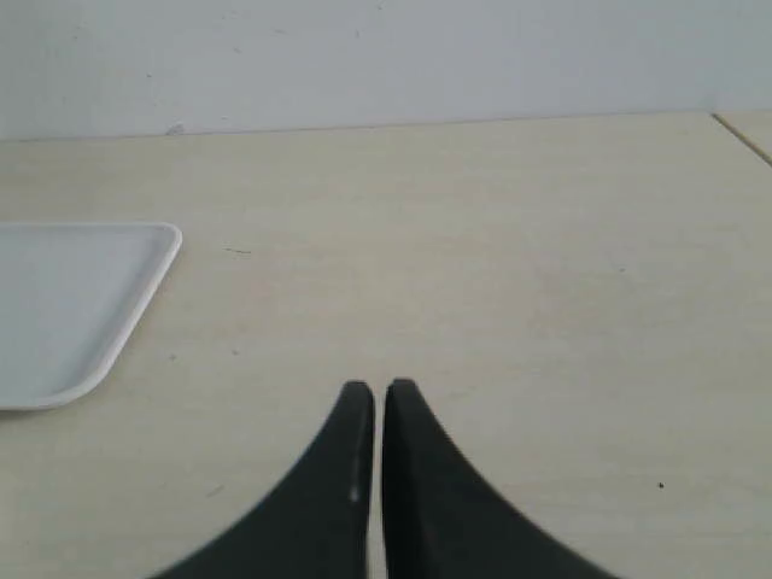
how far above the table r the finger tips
The tips are 6.6 in up.
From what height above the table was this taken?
The camera is at 10.4 in.
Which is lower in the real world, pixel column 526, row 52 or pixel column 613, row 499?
Pixel column 613, row 499 is lower.
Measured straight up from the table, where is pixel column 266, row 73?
It's 2.5 in up.
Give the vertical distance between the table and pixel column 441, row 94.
It's 1.3 in up.
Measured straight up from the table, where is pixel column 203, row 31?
It's 4.4 in up.
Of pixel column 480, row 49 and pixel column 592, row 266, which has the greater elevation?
Pixel column 480, row 49 is higher.
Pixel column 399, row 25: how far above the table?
It's 4.3 in up.
